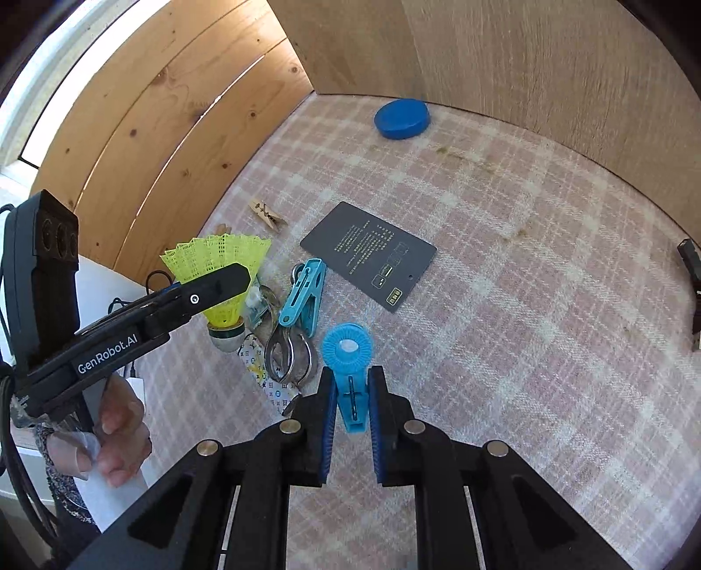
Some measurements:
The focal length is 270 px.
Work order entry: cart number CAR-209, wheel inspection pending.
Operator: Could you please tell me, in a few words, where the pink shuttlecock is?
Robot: It's yellow-green, on the left.
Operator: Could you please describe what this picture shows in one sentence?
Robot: A black two-jaw gripper is at a blue clip on a plaid cloth surface, with a shuttlecock, scissors, a dark card and other small items nearby, while a hand holds another device marked GenRobot.AI on the left.
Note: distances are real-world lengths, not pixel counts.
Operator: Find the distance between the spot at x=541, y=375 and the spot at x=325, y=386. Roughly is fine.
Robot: 5 inches
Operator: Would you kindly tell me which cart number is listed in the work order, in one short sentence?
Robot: The cart number listed is CAR-209.
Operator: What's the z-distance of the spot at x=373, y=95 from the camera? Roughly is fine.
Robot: 9 inches
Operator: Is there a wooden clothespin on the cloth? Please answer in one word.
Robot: Yes
